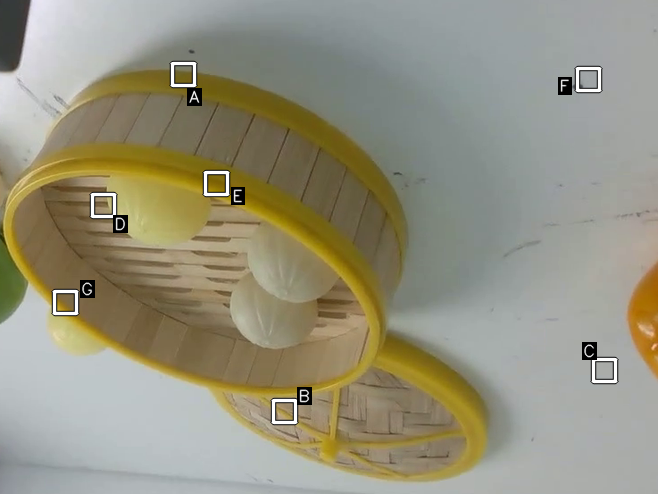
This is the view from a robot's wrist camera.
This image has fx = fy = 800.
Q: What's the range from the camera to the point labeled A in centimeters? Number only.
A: 39.6
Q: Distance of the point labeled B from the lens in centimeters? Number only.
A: 61.6
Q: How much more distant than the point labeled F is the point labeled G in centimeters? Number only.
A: 16.0
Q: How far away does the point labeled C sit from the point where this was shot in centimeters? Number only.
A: 51.6
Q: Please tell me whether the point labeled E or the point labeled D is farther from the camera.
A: point labeled D
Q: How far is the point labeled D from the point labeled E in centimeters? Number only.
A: 13.3
